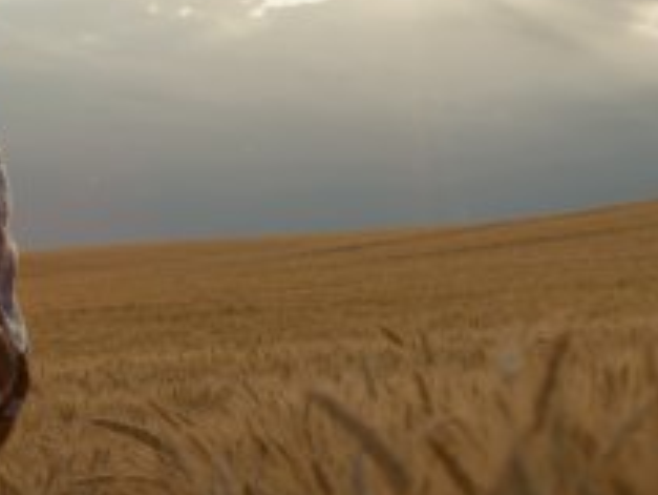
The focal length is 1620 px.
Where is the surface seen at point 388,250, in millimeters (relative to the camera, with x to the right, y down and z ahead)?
(1539, 68, 43627)

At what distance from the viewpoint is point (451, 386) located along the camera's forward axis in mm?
3772

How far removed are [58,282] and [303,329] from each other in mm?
21860

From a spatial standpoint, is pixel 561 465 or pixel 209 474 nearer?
pixel 561 465

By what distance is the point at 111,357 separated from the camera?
15239 mm

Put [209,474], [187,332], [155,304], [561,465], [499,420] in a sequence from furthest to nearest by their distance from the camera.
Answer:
[155,304] → [187,332] → [209,474] → [499,420] → [561,465]

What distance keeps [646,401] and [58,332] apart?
63.6ft

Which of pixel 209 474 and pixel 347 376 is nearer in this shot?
pixel 209 474

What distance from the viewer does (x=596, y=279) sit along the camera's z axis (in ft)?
80.0

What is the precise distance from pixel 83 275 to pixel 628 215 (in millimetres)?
14968

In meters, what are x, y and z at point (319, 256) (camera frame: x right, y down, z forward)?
(-0.28, 0.24, 43.60)

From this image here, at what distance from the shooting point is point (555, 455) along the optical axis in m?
2.05

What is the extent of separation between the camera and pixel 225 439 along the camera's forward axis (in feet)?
13.7

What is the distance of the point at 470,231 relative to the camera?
4912 cm

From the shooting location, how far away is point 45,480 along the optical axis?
470cm

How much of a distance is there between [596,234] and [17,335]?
122 feet

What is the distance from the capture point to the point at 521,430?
213 cm

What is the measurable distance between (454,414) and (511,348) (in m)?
0.32

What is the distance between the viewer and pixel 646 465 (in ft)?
6.39

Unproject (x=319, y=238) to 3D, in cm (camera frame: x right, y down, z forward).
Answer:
(-36, -33, 5539)

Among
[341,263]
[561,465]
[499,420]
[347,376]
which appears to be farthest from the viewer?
[341,263]

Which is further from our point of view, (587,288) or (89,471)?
(587,288)

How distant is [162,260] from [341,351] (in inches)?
1438
